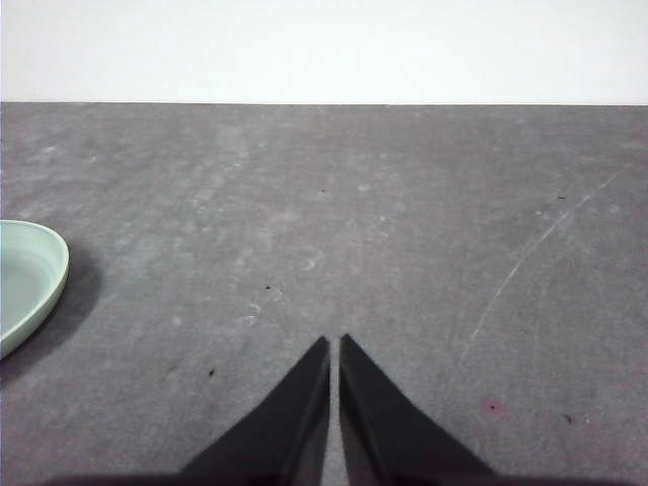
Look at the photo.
Q: Distance of pixel column 181, row 54 relative to pixel column 489, row 432, in mm?
A: 679
Q: camera to pixel column 168, row 112 longer than camera to pixel column 597, row 163? Yes or no?
A: Yes
Q: Calculate the distance from pixel column 245, row 280 to pixel column 168, row 112. I need it in mm.
A: 460
Q: What is the depth value of pixel column 181, row 54, in mm?
A: 700
Q: Straight-line distance, pixel column 597, row 163 to pixel column 259, row 16, in mm?
A: 486
Q: Is it pixel column 259, row 16 or pixel column 229, row 402 that's farther from the camera?
A: pixel column 259, row 16
